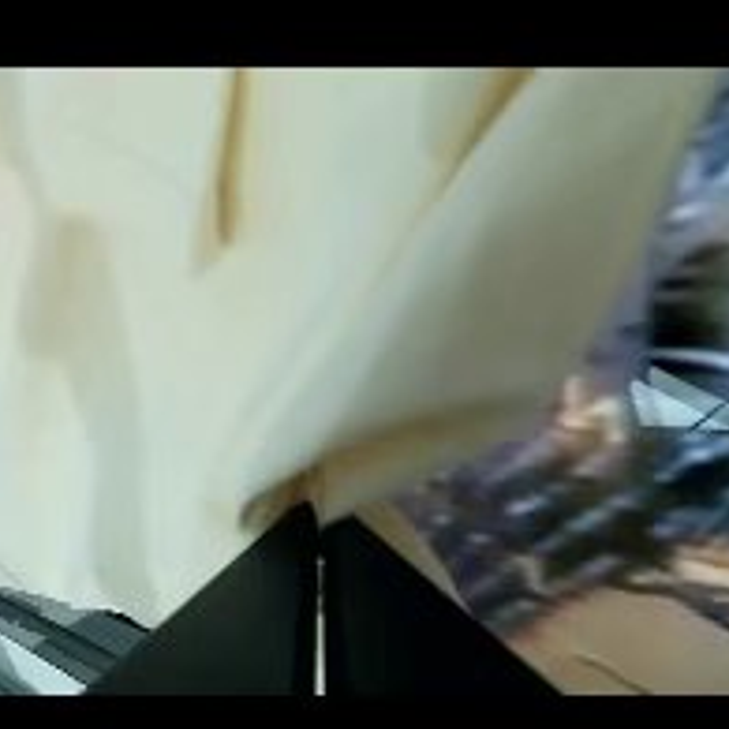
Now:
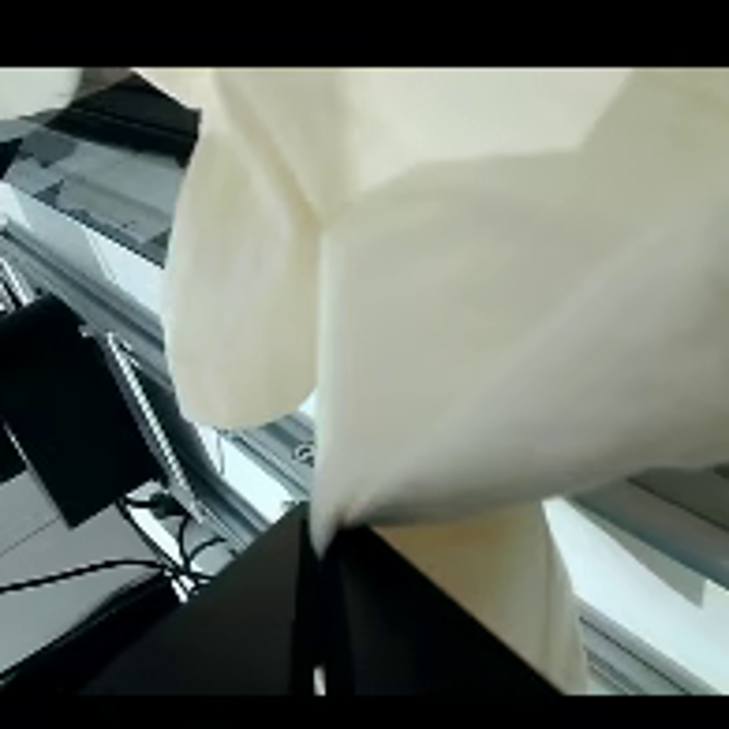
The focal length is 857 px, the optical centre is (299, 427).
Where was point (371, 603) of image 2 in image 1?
on the gripper
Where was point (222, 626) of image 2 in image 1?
on the gripper
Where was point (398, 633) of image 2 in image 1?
on the gripper
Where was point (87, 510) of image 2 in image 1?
out of view
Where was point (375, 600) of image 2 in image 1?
on the gripper
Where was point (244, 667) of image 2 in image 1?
on the gripper
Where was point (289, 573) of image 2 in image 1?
on the gripper
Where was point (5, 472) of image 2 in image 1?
out of view
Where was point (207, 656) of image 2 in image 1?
on the gripper
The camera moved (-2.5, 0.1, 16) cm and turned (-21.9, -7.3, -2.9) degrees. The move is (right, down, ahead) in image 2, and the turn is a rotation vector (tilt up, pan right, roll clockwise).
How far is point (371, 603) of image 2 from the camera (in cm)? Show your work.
In image 1: it moves with the camera, so can't triangulate
Depth by eye ~ 12.1 cm
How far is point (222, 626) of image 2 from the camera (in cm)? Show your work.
In image 1: it moves with the camera, so can't triangulate
Depth by eye ~ 11.3 cm
